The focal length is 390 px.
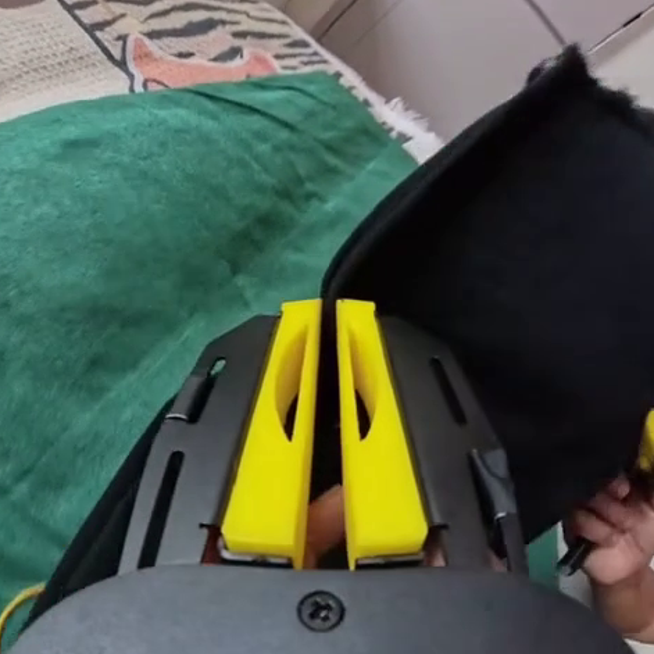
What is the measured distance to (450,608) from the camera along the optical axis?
48 mm

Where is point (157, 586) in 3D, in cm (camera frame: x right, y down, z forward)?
(-2.6, 4.0, 5.0)

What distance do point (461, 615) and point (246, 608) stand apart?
32 mm

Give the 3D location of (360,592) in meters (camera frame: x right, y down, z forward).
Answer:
(0.005, 0.040, 0.051)

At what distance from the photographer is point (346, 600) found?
0.164ft

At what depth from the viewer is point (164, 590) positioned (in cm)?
4.9

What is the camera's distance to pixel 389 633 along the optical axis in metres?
0.046

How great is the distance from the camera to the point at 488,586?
50 mm

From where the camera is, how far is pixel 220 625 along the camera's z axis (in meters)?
0.046

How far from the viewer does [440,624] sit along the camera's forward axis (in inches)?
1.82

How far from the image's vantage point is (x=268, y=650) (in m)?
0.044

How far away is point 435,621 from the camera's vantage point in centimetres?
4.7

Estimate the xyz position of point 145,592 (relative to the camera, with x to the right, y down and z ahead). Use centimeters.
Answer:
(-2.8, 4.1, 4.9)
